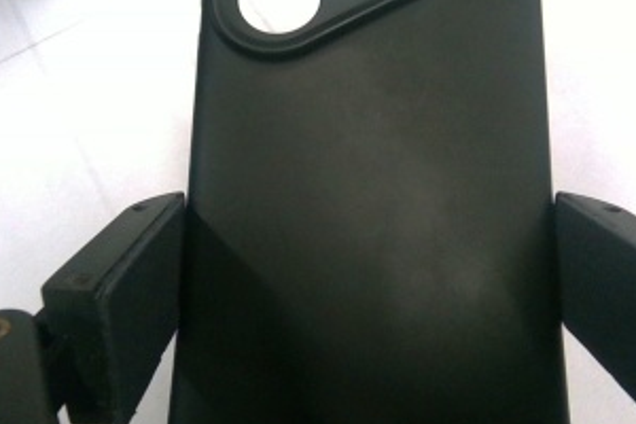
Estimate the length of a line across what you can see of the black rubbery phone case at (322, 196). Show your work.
Actual span ≈ 6.8 cm
Opposite edges: (189, 196), (550, 196)
Apparent span = 550 - 189 = 361 px
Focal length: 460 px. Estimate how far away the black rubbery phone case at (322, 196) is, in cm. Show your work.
Depth = focal length · actual span / apparent span = 460 · 6.8 / 361 = 8.7 cm
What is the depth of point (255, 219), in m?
0.083
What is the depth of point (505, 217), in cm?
8.5
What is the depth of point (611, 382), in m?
0.141
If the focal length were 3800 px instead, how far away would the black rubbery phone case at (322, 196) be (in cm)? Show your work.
Depth = focal length · actual span / apparent span = 3800 · 6.8 / 361 = 71.6 cm
